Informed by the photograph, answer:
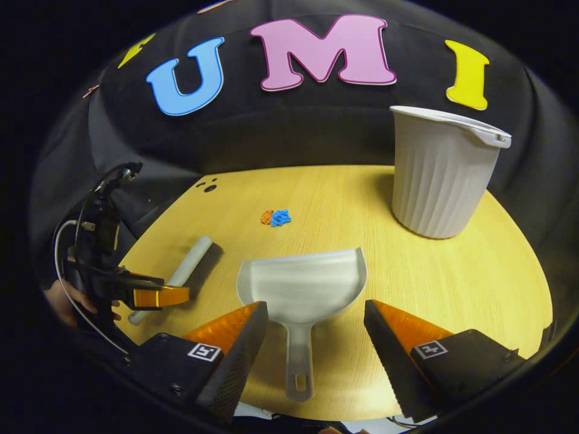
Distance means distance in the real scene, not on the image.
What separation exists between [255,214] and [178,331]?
344 millimetres

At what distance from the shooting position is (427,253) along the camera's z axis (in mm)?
274

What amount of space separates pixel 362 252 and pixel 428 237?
153 mm

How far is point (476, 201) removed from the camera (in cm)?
20.9

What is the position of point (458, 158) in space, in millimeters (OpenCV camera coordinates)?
(224, -94, 175)

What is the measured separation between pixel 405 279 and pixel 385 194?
0.271 metres

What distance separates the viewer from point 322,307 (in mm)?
242

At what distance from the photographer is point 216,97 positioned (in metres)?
0.480

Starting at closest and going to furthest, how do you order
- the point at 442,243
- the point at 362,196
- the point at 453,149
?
the point at 453,149
the point at 442,243
the point at 362,196

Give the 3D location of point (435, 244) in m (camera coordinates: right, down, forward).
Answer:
(0.273, 0.058, 0.284)

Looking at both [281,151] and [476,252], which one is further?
[281,151]

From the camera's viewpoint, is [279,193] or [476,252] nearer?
[476,252]

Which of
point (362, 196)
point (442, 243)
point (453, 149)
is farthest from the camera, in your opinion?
point (362, 196)

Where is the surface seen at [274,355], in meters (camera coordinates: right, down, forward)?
(-0.028, 0.211, 0.196)

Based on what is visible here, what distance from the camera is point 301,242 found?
0.364 m

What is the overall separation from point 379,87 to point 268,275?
1.928ft

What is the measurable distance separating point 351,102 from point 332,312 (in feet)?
1.857

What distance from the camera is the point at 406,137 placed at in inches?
9.30

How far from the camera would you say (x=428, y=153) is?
0.209 metres

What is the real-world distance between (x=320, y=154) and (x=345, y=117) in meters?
0.165

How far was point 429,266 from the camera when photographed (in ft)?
0.831

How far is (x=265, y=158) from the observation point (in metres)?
0.641

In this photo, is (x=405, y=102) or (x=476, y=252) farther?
(x=405, y=102)
